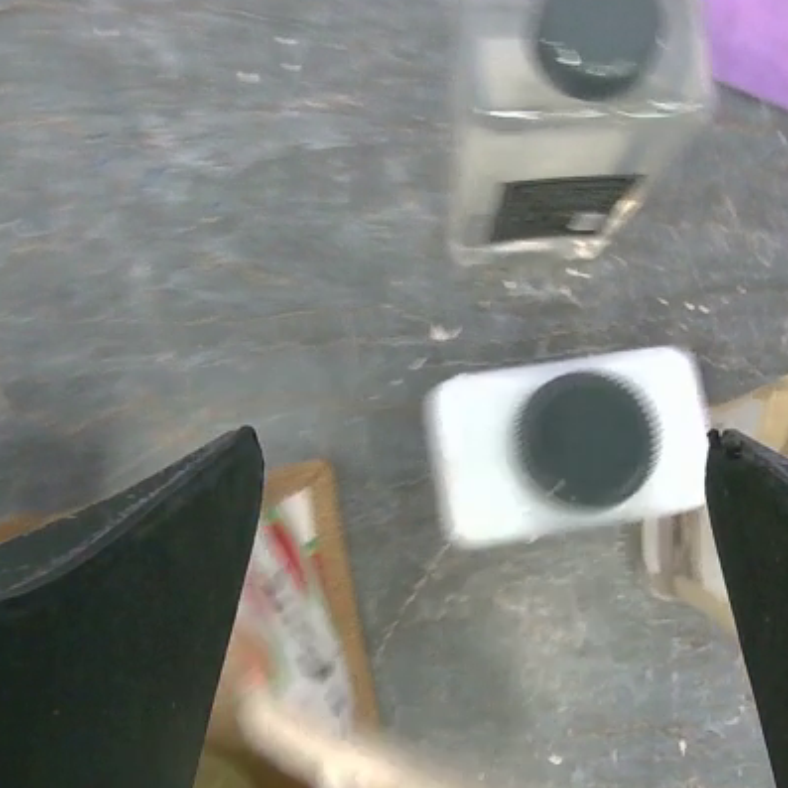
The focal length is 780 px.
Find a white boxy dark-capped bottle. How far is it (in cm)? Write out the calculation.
Pixel: (584, 90)
Edges: (454, 109), (704, 115)
Size in pixels = √((704 − 454)² + (115 − 109)²) = 250 px
Real size ≈ 7.4 cm
Distance from the camera = focal length × real size ÷ size in pixels = 780 × 7.4 ÷ 250 = 23.1 cm
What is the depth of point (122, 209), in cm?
36.7
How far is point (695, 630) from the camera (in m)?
0.363
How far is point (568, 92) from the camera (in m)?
0.215
